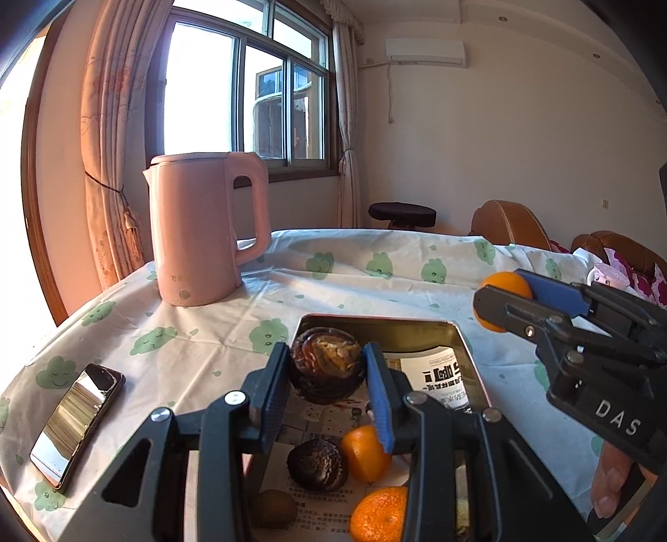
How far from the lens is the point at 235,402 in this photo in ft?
0.239

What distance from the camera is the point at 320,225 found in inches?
83.97

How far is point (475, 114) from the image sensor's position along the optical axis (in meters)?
1.697

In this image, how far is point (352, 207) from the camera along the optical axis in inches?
90.71

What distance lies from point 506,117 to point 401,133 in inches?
44.11

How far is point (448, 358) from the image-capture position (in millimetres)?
218

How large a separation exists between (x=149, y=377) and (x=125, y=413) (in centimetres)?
5.1

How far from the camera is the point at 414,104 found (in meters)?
1.914

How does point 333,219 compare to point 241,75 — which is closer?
point 241,75

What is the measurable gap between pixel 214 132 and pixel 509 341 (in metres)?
1.489

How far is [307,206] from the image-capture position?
190.8cm

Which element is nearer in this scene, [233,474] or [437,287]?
[233,474]

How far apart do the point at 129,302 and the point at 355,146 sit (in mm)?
2422

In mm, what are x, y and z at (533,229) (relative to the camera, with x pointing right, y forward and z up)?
(1146, 1038, 306)

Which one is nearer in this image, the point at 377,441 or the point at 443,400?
the point at 377,441

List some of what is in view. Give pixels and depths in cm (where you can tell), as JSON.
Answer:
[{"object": "metal tin", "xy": [462, 348], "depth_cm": 19.5}, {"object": "pink kettle", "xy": [199, 224], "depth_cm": 30.4}, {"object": "phone", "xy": [75, 421]}, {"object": "tin tray", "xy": [377, 324], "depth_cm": 23.5}, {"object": "dark wrinkled fruit", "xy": [325, 365], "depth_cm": 10.3}, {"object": "worktop", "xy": [199, 350], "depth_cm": 24.8}]

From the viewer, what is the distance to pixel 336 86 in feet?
5.932

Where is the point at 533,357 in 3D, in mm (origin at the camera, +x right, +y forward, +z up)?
(245, 218, -86)
